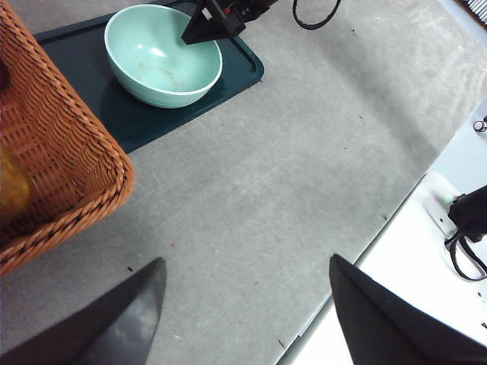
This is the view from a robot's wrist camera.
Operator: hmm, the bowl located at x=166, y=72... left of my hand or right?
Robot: Left.
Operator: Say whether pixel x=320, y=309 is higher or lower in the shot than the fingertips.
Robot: Lower.
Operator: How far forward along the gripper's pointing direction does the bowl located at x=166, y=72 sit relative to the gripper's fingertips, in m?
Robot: 0.334 meters.
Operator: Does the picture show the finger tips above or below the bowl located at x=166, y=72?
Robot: Below.
